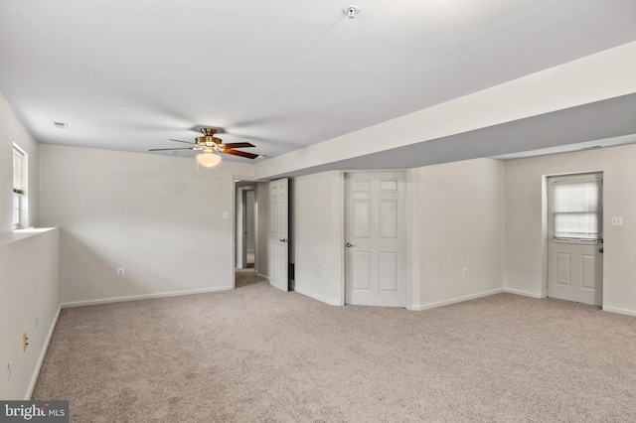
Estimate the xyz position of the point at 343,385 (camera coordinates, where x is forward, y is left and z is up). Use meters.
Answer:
(2.85, -0.20, -1.37)

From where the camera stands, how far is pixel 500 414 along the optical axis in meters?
2.46

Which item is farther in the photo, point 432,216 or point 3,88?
point 432,216

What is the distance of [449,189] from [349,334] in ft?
9.12

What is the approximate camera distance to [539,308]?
5.21m

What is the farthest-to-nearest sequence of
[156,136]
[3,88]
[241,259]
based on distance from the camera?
[241,259]
[156,136]
[3,88]

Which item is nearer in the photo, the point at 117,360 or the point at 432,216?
the point at 117,360

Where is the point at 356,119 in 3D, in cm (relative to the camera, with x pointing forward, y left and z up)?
(358, -38, 91)

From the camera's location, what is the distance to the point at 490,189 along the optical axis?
6.11 m

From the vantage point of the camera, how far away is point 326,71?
7.98 ft

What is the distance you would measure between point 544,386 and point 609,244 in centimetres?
332

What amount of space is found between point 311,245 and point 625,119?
13.8 ft

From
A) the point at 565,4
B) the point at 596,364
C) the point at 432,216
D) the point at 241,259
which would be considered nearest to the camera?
the point at 565,4

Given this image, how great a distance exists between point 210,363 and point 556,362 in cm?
315

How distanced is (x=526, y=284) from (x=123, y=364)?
19.4 feet

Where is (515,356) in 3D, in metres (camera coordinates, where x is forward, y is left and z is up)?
(3.43, -1.87, -1.38)

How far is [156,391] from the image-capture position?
2.75m

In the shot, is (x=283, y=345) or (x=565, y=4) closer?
(x=565, y=4)

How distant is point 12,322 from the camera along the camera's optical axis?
2.26m

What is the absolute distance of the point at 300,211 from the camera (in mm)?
6133

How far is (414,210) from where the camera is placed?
511 cm

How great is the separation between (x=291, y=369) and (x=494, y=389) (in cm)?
163

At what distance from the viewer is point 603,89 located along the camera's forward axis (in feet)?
6.94
